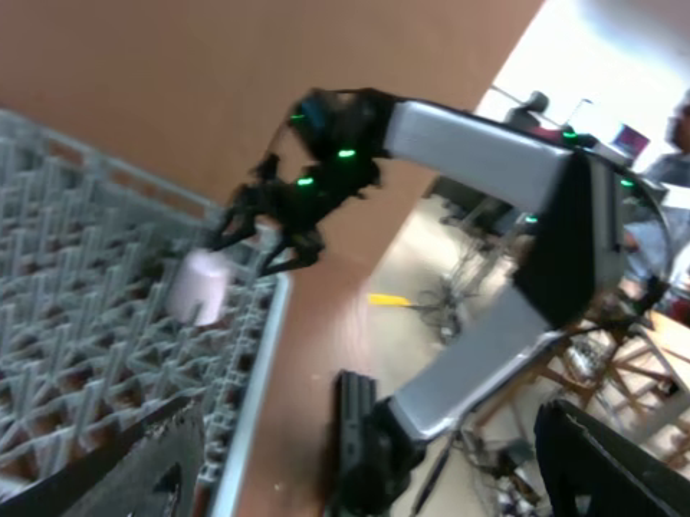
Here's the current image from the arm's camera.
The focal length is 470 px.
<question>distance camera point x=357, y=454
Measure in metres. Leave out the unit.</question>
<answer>0.599</answer>
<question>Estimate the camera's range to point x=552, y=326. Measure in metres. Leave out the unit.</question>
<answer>0.363</answer>
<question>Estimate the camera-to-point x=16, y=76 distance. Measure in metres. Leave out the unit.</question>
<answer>0.844</answer>
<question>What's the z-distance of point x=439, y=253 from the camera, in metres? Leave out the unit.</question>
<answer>3.507</answer>
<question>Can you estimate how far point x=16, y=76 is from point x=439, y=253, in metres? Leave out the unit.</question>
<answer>2.971</answer>
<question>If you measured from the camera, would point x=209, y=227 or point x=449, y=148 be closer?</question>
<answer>point x=449, y=148</answer>
